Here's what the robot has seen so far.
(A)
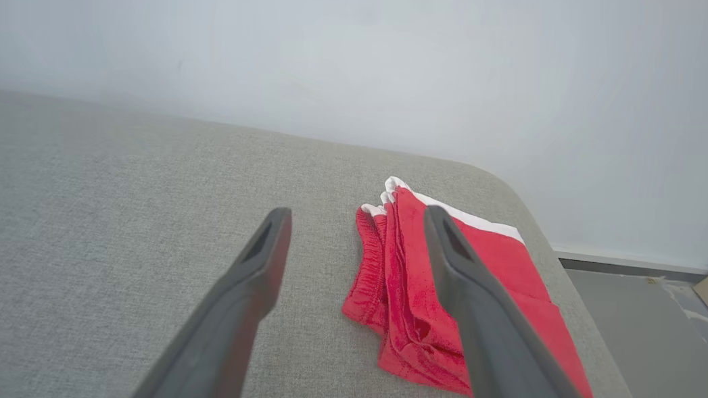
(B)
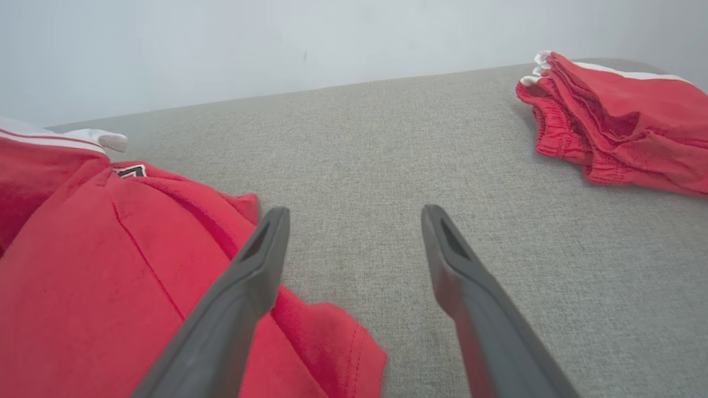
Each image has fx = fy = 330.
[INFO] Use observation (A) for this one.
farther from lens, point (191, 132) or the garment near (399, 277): point (191, 132)
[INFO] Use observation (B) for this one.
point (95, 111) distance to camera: 654 millimetres
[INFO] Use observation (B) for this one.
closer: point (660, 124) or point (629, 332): point (629, 332)
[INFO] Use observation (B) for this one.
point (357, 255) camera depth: 204 millimetres
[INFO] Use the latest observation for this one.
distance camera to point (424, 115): 319 millimetres
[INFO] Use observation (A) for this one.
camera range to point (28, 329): 178 millimetres
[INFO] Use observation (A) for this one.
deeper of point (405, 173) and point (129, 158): point (405, 173)
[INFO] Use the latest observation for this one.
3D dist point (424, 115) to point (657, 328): 239 millimetres
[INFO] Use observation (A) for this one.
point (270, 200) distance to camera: 292 millimetres
